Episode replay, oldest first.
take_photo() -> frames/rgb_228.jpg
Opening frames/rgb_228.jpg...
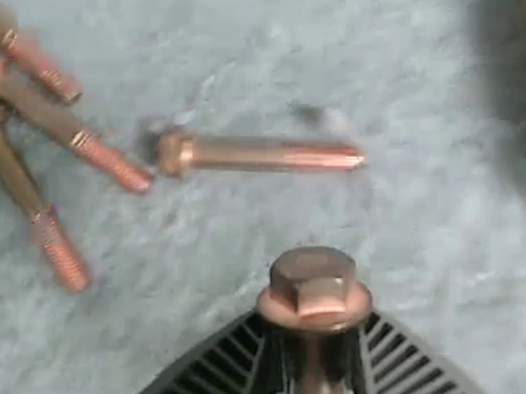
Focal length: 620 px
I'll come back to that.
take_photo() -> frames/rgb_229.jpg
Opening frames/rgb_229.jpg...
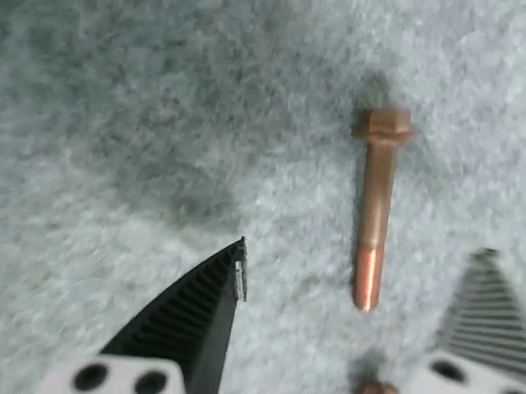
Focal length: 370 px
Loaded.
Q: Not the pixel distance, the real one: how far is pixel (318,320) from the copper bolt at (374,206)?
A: 0.051m.
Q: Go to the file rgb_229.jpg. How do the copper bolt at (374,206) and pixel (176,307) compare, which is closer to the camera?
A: Pixel (176,307).
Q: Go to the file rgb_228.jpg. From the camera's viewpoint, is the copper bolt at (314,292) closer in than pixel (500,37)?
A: Yes.
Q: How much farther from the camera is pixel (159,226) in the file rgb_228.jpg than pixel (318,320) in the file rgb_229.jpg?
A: 0.086m.
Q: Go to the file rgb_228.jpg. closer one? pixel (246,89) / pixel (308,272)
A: Pixel (308,272).
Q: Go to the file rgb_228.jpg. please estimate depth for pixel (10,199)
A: 0.229m.
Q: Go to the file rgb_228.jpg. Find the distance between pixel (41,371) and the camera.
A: 0.222m.
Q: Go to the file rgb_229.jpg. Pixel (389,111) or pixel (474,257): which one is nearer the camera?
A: Pixel (389,111).
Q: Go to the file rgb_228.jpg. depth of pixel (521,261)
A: 0.235m.
